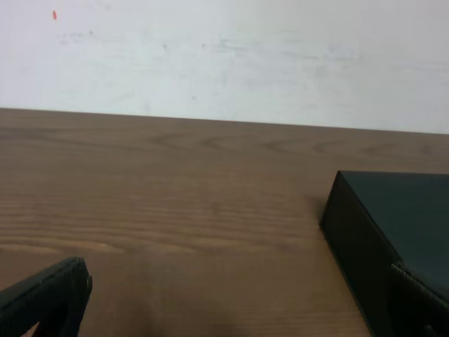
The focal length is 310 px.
the box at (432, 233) offset from gripper (L/R): 16.6 centimetres right
forward gap from the gripper tips along the gripper's pointing direction to the box: 13.7 centimetres
